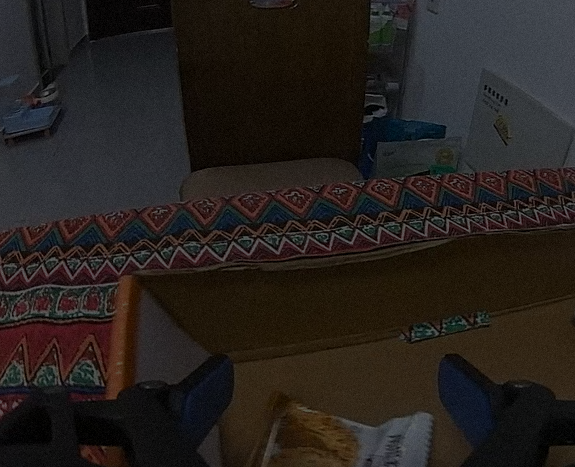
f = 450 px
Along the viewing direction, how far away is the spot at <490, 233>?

213 mm

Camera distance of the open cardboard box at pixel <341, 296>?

218 mm

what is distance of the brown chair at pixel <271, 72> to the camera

844 mm

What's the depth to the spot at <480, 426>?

100 mm

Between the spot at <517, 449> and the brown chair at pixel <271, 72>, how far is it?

857 mm

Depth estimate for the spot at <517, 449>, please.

65 mm

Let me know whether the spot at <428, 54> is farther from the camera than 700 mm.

Yes

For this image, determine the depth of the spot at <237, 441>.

194 mm

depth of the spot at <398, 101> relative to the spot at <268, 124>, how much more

925 mm

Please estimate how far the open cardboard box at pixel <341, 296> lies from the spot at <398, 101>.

1769 mm

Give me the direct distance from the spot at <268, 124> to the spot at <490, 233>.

738 mm

